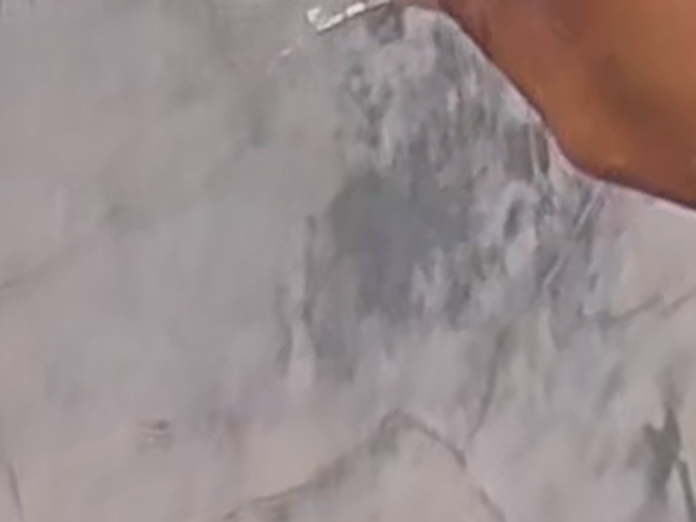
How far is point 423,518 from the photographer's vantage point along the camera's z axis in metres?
0.437

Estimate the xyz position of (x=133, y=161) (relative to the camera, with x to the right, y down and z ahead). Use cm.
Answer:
(-4.9, -2.3, 34.8)

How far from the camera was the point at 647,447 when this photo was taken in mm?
499

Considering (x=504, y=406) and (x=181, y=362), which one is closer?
(x=181, y=362)

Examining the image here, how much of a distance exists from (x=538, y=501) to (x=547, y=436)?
20 mm

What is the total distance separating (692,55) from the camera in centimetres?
23.8

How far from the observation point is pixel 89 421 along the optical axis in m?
0.353

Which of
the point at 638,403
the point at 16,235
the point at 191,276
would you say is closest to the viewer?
the point at 16,235

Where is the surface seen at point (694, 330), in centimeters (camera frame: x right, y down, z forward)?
(10.9, 2.2, 50.3)

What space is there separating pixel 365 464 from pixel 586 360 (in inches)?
3.60

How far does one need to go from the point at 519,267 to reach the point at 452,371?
37 millimetres

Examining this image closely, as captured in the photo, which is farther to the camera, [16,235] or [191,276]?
[191,276]

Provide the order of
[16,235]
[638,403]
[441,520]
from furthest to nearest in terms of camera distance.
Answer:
[638,403], [441,520], [16,235]

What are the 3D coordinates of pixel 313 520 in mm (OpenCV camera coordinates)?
(-9, 69, 409)

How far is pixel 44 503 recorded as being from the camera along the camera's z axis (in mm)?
349

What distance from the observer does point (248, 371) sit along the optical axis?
0.382 metres

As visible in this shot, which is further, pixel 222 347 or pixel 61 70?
pixel 222 347

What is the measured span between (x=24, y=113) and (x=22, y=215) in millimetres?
22

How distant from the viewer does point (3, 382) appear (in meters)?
0.336

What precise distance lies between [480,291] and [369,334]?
0.137ft

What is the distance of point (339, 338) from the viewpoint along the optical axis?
40.2 centimetres

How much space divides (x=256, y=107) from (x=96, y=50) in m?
0.049

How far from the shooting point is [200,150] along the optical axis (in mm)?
362
